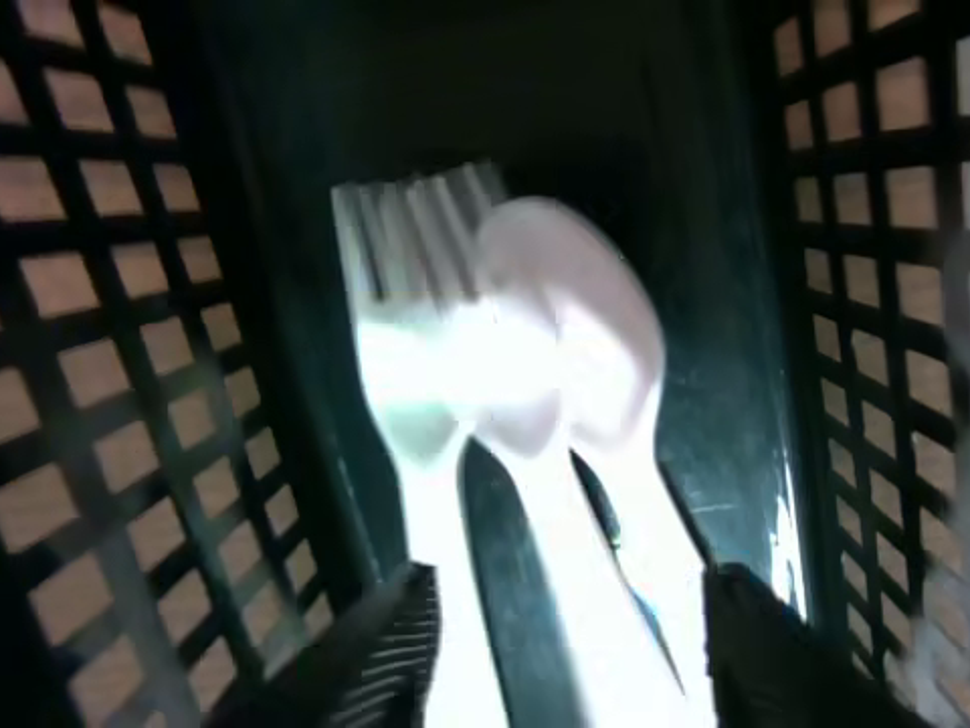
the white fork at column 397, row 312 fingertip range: 5.9 cm.
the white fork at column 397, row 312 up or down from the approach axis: Up.
